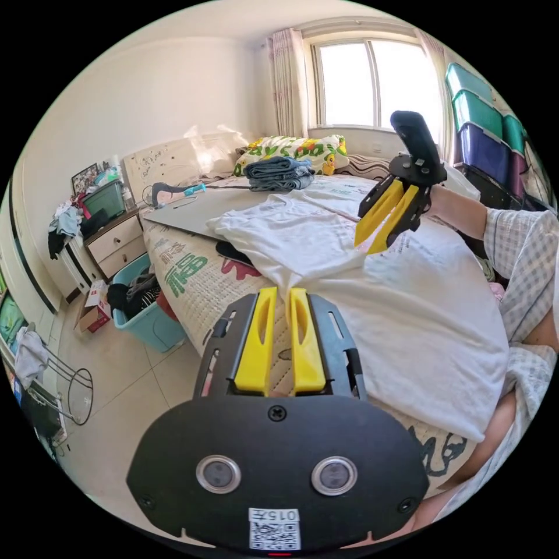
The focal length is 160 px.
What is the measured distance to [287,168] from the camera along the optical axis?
702mm

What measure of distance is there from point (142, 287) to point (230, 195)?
2.459ft

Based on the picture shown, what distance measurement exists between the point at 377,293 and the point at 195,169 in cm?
271.3

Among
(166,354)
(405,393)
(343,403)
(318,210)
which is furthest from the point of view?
(166,354)

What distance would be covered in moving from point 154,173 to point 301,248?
8.145 ft

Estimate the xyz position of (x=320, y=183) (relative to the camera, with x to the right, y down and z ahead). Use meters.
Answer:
(0.267, -0.688, 0.972)

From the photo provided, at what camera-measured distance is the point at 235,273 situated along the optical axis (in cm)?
31.2

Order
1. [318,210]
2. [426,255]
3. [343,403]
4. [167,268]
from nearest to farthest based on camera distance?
[343,403] → [426,255] → [167,268] → [318,210]

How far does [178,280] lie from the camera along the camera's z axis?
337mm

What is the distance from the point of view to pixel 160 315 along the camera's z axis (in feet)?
2.123

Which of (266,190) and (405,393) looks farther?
(266,190)

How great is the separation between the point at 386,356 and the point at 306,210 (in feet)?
1.666

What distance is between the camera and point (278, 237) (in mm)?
371

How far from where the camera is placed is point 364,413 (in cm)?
4.3

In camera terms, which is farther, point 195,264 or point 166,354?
point 166,354

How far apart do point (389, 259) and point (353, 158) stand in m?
2.039

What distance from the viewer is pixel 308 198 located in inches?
24.76

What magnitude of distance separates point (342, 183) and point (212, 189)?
44.27 inches

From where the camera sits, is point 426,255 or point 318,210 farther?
point 318,210

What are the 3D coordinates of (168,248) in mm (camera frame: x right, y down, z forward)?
(-384, -121, 470)

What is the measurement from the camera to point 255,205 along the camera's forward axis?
627 millimetres

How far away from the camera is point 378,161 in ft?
4.417

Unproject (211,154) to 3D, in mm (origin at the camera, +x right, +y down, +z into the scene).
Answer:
(-1079, -2016, 1900)
